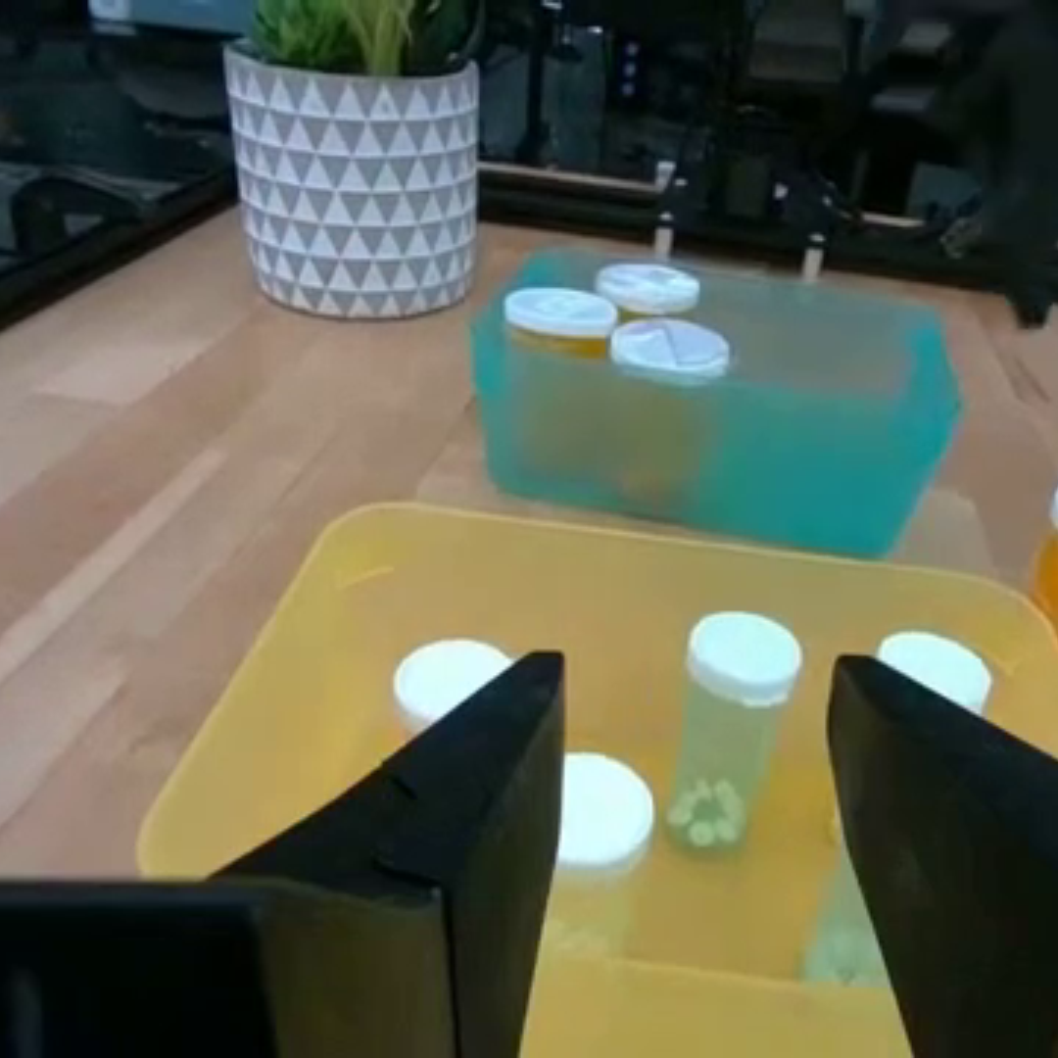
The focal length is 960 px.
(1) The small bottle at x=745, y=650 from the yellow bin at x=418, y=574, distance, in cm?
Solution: Taking depth into account, the small bottle at x=745, y=650 and the yellow bin at x=418, y=574 are 9.4 cm apart.
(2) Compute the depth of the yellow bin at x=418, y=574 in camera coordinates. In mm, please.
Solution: The yellow bin at x=418, y=574 appears at a camera distance of 263 mm.
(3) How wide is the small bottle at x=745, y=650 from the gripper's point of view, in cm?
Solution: The small bottle at x=745, y=650 has a width of 2.2 cm.
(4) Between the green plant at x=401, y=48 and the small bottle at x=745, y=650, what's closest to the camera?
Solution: Between the green plant at x=401, y=48 and the small bottle at x=745, y=650, the lens is nearest to the small bottle.
